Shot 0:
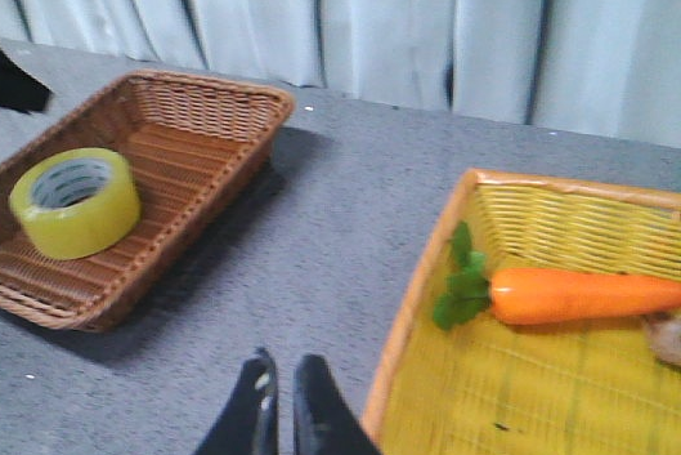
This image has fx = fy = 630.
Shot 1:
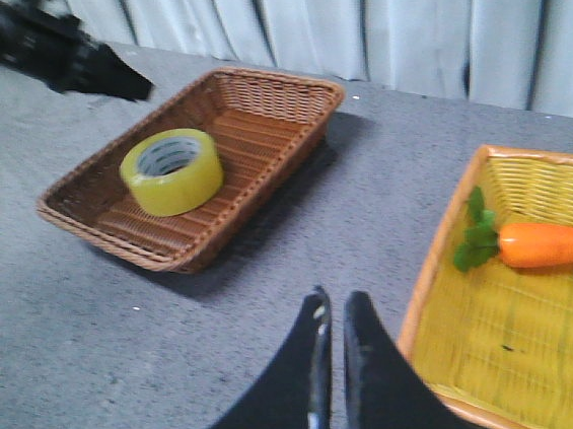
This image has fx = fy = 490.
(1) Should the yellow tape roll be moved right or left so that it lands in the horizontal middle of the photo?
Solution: Right.
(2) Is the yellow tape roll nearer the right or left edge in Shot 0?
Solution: Left.
